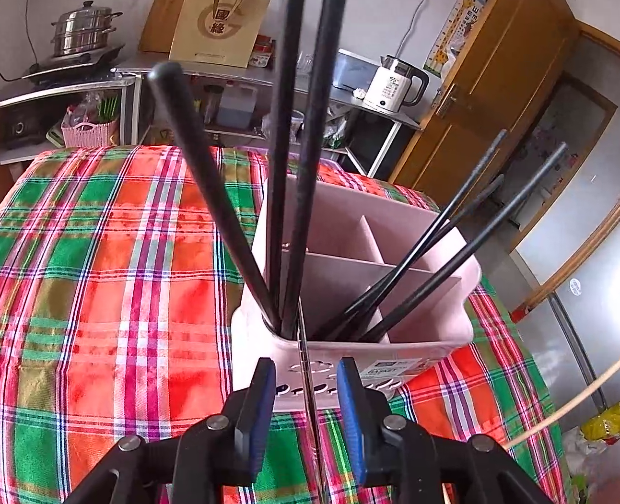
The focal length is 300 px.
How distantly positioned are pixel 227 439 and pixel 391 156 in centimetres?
139.8

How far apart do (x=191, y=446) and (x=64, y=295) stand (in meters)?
0.237

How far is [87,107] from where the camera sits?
0.744 m

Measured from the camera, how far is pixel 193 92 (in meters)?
1.103

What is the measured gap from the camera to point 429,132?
1.195 meters

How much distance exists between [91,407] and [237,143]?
1374 mm

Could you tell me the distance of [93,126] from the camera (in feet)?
2.487

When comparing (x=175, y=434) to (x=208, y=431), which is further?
(x=175, y=434)

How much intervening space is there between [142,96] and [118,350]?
1022 millimetres

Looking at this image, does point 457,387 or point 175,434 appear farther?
point 457,387

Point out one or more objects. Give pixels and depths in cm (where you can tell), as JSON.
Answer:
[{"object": "pink divided utensil holder", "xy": [386, 225], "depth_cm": 21.4}, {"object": "plaid tablecloth", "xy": [73, 290], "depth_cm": 20.4}, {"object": "thin metal chopstick", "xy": [312, 410]}]

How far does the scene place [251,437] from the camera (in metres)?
0.066

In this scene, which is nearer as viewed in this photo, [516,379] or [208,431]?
[208,431]

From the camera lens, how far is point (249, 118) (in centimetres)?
126.0

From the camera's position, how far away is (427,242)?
0.522 ft

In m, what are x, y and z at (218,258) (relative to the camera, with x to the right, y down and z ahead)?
(-0.092, 0.005, 0.289)

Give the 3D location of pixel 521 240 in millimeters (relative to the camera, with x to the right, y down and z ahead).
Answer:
(2111, -188, 2396)

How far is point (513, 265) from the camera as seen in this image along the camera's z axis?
2367 millimetres
